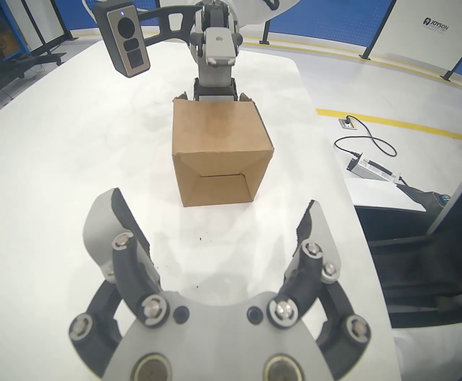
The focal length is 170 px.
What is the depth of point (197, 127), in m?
0.148
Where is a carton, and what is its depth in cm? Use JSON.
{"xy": [220, 144], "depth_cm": 13.8}
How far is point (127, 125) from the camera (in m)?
0.268
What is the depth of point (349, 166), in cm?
105.5
